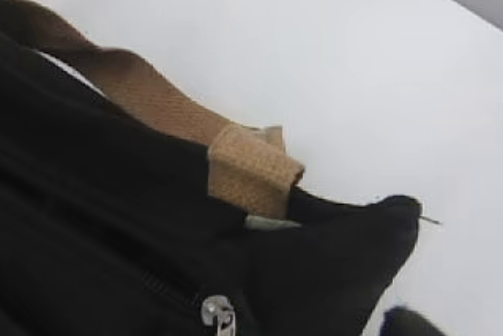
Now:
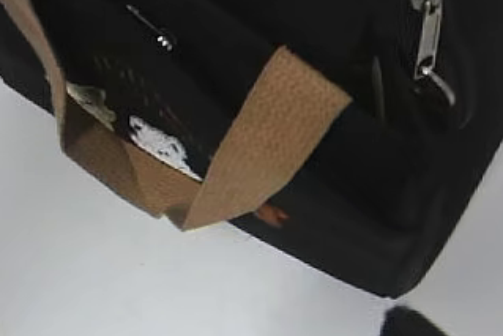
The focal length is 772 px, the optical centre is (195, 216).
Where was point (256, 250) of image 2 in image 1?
out of view
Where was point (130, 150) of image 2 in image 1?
out of view
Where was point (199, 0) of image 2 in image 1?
out of view
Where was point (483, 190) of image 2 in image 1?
out of view
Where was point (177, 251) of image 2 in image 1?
out of view
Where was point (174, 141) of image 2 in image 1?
out of view
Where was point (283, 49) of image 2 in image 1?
out of view
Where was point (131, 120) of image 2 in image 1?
out of view
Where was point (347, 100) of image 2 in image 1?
out of view
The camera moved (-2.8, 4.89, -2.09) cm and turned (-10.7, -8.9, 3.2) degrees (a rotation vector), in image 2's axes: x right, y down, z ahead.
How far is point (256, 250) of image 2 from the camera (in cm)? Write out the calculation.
In image 1: out of view, so can't triangulate
Depth by eye ≈ 40.7 cm
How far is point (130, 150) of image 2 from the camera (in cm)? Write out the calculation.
In image 1: out of view, so can't triangulate
Depth by eye ≈ 37.5 cm
